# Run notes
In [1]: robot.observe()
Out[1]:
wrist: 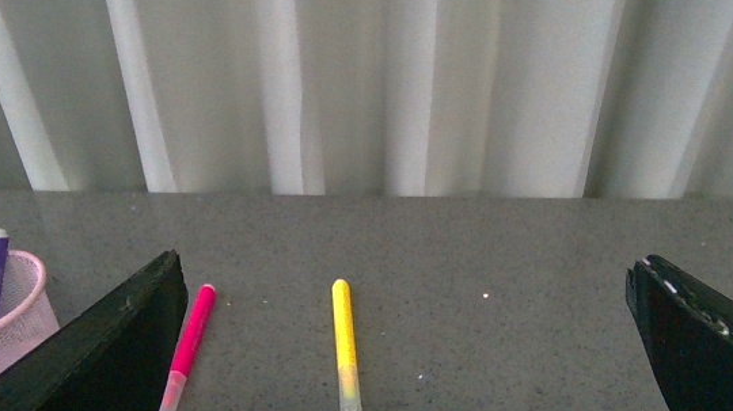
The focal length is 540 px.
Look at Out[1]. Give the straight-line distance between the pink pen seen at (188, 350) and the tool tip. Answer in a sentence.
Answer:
I'd put it at 38.9 cm.
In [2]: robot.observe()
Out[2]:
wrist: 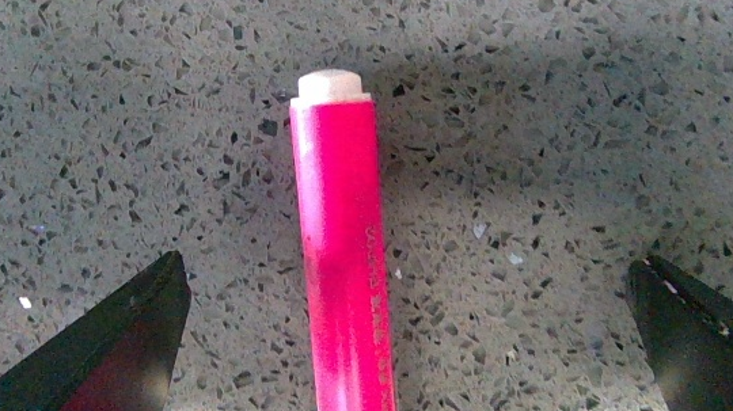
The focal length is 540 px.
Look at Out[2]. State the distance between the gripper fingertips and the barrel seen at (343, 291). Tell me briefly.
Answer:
1.1 cm away.
